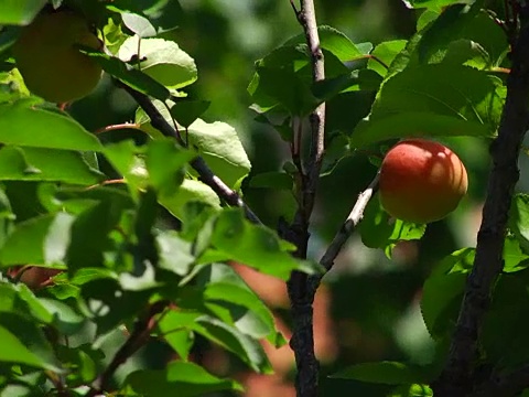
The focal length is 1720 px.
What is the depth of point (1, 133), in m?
0.744
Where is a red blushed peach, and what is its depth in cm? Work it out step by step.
Position in the image: (421, 181)
Edge pixels: (379, 186), (466, 175)
Apparent span = √((466 - 379)² + (186 - 175)²) = 88 px
Physical span ≈ 5.0 cm
Distance = focal length × physical span / apparent span = 1720 × 5.0 / 88 = 97.7 cm
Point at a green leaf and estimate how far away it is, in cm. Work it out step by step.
Position in the image: (433, 105)
Edge pixels: (357, 126), (501, 94)
Apparent span = √((501 - 357)² + (126 - 94)²) = 148 px
Physical span ≈ 7.8 cm
Distance = focal length × physical span / apparent span = 1720 × 7.8 / 148 = 90.6 cm
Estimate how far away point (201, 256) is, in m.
0.685
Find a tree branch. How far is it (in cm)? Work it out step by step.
Position in the image: (196, 161)
Edge pixels: (119, 82), (257, 223)
Apparent span = √((257 - 119)² + (223 - 82)²) = 197 px
Physical span ≈ 10.5 cm
Distance = focal length × physical span / apparent span = 1720 × 10.5 / 197 = 91.7 cm
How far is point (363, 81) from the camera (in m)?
0.930
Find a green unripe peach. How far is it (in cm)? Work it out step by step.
Position in the image: (57, 56)
Edge pixels: (46, 12), (68, 100)
Apparent span = √((68 - 46)² + (100 - 12)²) = 91 px
Physical span ≈ 4.8 cm
Distance = focal length × physical span / apparent span = 1720 × 4.8 / 91 = 90.7 cm
